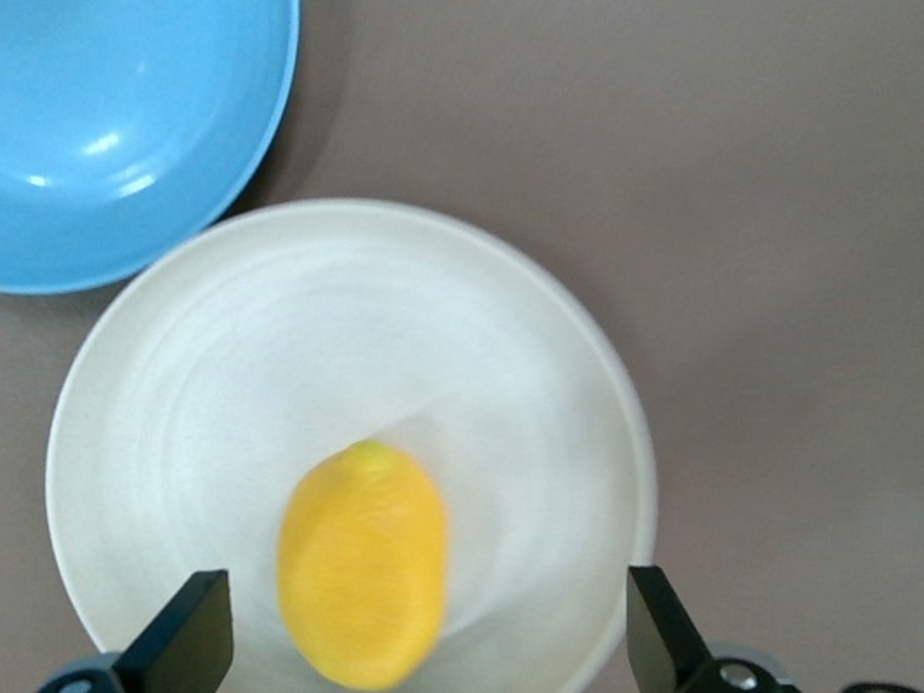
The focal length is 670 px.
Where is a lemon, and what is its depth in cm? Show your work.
Position in the image: (362, 530)
Opposite edges: (361, 442), (361, 690)
Size in the image = 690 - 442 = 248 px
Real size: about 8.1 cm
Depth = focal length * real size / size in the image = 670 * 8.1 / 248 = 21.9 cm
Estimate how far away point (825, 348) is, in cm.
27.4
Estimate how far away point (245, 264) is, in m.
0.237
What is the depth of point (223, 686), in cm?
26.1
